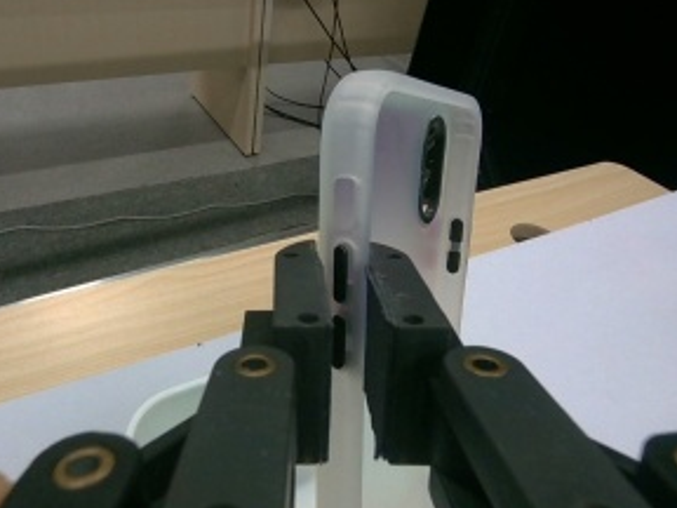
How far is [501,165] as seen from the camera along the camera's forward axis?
1.488 metres

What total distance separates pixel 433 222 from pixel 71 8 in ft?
4.653

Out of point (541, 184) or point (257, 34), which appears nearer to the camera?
point (541, 184)

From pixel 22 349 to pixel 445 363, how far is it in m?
0.341

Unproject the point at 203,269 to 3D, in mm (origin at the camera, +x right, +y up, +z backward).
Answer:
(-112, -13, -413)

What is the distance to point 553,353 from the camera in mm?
372

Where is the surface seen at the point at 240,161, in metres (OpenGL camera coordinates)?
(-0.347, 0.329, -1.783)

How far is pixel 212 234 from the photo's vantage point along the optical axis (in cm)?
146.3

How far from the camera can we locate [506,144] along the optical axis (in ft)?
4.760

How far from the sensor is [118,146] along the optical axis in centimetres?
173.1

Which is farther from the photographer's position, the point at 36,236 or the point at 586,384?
the point at 36,236

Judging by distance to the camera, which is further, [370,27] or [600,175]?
[370,27]

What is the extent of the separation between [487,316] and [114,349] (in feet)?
0.885

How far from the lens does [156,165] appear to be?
168.4 centimetres

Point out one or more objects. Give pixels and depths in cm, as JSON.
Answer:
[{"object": "case", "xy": [398, 168], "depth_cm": 13.4}]

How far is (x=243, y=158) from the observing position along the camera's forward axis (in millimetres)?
1795

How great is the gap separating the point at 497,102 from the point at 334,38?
555mm

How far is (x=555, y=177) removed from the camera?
2.035 ft
